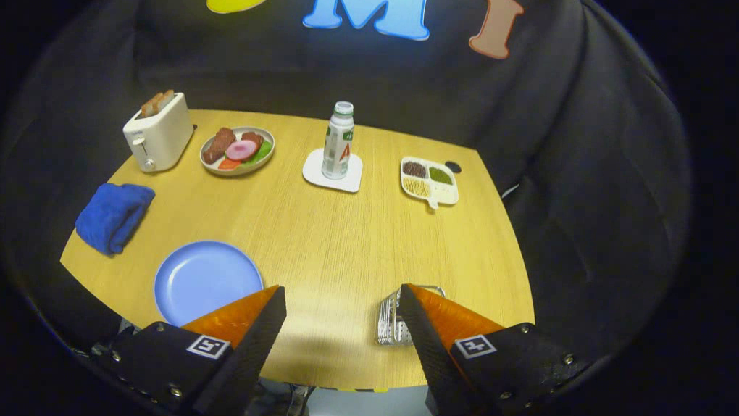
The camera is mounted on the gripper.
Q1. Where along the depth axis is the light wooden table at x=327, y=246, counting from the camera in centimetres? Roughly is fine. Digits only.
A1. 41

Q2. Please give distance of the blue plate at x=204, y=279 from the light wooden table at x=327, y=246. Answer in centimetres. Roughly is fine. Digits only.
A2. 23

Q3. Is the spot at x=419, y=244 more distant from the camera than 21 cm?
A3. yes

